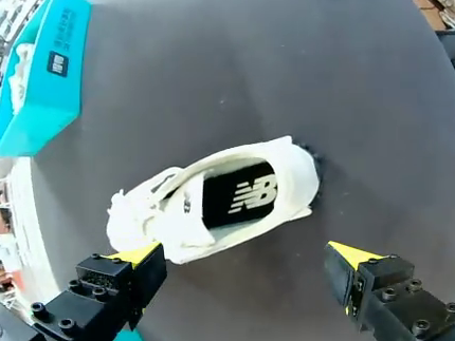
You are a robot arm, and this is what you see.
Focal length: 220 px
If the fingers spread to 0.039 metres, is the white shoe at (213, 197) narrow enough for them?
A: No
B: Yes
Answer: A
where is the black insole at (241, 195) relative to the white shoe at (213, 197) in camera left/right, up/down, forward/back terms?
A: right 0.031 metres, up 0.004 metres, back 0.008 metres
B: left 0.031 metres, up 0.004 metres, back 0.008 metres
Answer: A
